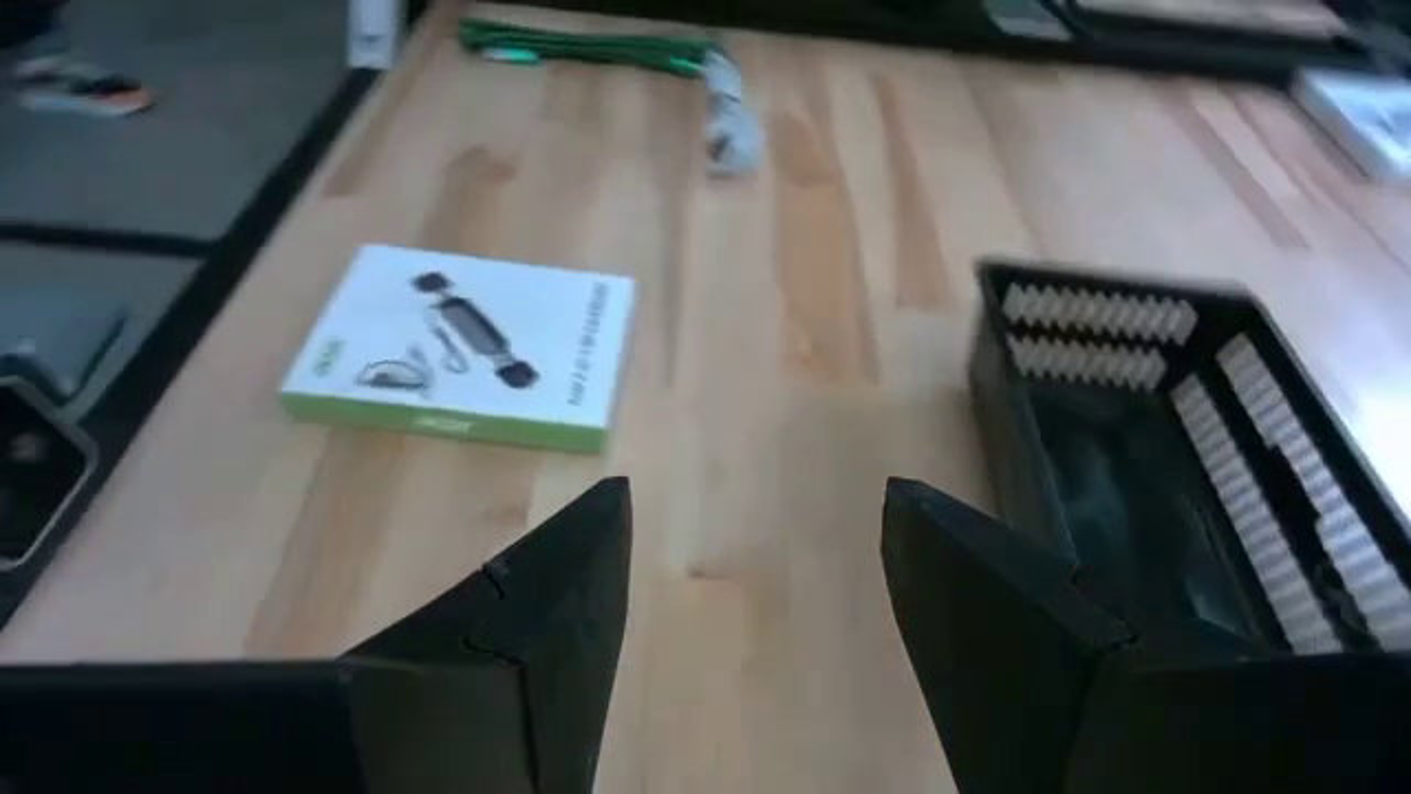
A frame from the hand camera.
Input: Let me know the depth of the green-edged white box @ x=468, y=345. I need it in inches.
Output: 10.6
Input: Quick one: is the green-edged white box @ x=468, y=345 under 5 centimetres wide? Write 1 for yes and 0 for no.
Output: 0
